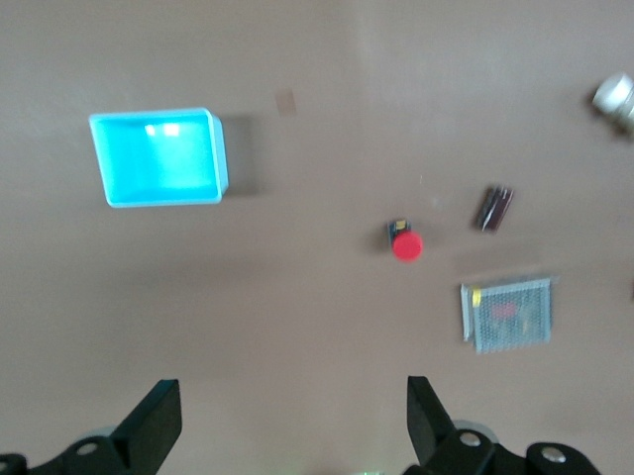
**Relative to my fingertips, how far to the side is the red button (cm)? Count right as positive.**
12.3

**Robot self-check: advance 20 cm in gripper direction; still short of the red button? Reply YES or NO.**
YES

